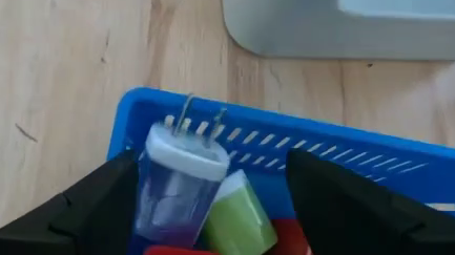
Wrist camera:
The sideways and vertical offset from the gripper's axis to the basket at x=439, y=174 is 10.4 cm right and 2.5 cm down.
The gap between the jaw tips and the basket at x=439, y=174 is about 11.2 cm.
